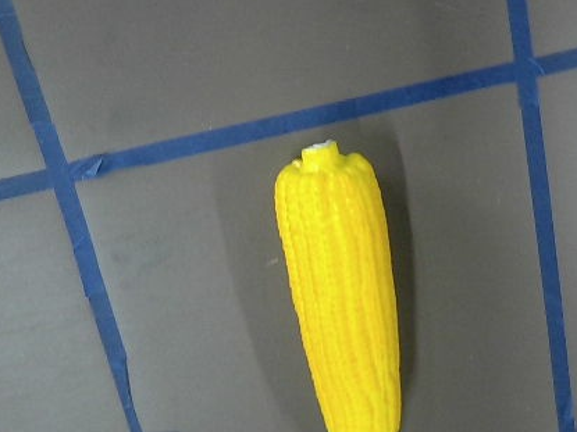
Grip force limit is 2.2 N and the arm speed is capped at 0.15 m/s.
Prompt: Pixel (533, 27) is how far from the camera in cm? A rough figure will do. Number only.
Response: 31

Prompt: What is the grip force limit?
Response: The grip force limit is 2.2 N.

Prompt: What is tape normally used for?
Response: Tape is normally used for sticking things together, masking areas or marking lines.

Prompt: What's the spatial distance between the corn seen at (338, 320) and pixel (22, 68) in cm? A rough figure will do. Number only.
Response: 19

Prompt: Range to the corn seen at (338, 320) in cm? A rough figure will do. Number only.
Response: 30

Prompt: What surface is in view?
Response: It is a plain grey surface marked with lines of blue tape.

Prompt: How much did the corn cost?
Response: I can't tell the price of the corn from a photo.

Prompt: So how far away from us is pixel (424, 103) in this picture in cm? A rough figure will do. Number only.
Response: 32

